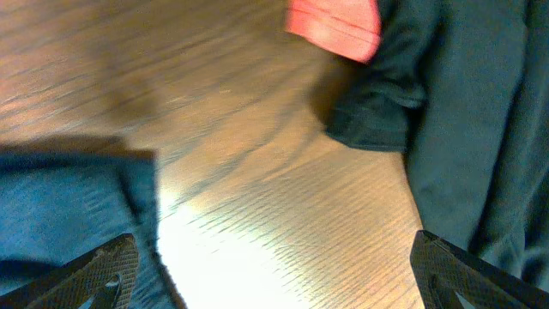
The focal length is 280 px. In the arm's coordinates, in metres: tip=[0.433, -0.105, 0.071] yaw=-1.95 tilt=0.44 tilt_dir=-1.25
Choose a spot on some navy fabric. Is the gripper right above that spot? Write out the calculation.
Navy fabric: at (77, 197)
Going straight down, the gripper lands at: (227, 190)
Error right in the picture: about -0.078 m
Error up in the picture: about 0.004 m
Picture right, in the arm's axes = (cos(yaw), sin(yaw)) = (cos(-1.95), sin(-1.95)) = (-0.370, -0.929)
Picture up, in the arm's axes = (-sin(yaw), cos(yaw)) = (0.929, -0.370)
Move = error right * picture right + error up * picture up = -0.078 * (-0.370, -0.929) + 0.004 * (0.929, -0.370) = (0.033, 0.071) m
Target = tip + move = (0.433, -0.105) + (0.033, 0.071) = (0.466, -0.034) m
Length of the move = sqrt(0.033^2 + 0.071^2) = 0.078 m
Lined up (within 0.02 m)? 0.078 >= 0.02, so no
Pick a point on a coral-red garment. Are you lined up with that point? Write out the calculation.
Coral-red garment: at (338, 24)
Going straight down, the gripper lands at: (227, 190)
Error right in the picture: about 0.065 m
Error up in the picture: about 0.099 m
Picture right, in the arm's axes = (cos(yaw), sin(yaw)) = (cos(-1.95), sin(-1.95)) = (-0.370, -0.929)
Picture up, in the arm's axes = (-sin(yaw), cos(yaw)) = (0.929, -0.370)
Move = error right * picture right + error up * picture up = 0.065 * (-0.370, -0.929) + 0.099 * (0.929, -0.370) = (0.068, -0.097) m
Target = tip + move = (0.433, -0.105) + (0.068, -0.097) = (0.501, -0.202) m
Length of the move = sqrt(0.068^2 + (-0.097)^2) = 0.118 m
Lined up (within 0.02 m)? 0.118 >= 0.02, so no
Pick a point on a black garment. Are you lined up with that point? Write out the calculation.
Black garment: at (449, 93)
Going straight down, the gripper lands at: (227, 190)
Error right in the picture: about 0.141 m
Error up in the picture: about 0.060 m
Picture right, in the arm's axes = (cos(yaw), sin(yaw)) = (cos(-1.95), sin(-1.95)) = (-0.370, -0.929)
Picture up, in the arm's axes = (-sin(yaw), cos(yaw)) = (0.929, -0.370)
Move = error right * picture right + error up * picture up = 0.141 * (-0.370, -0.929) + 0.060 * (0.929, -0.370) = (0.004, -0.153) m
Target = tip + move = (0.433, -0.105) + (0.004, -0.153) = (0.437, -0.258) m
Length of the move = sqrt(0.004^2 + (-0.153)^2) = 0.153 m
Lined up (within 0.02 m)? 0.153 >= 0.02, so no
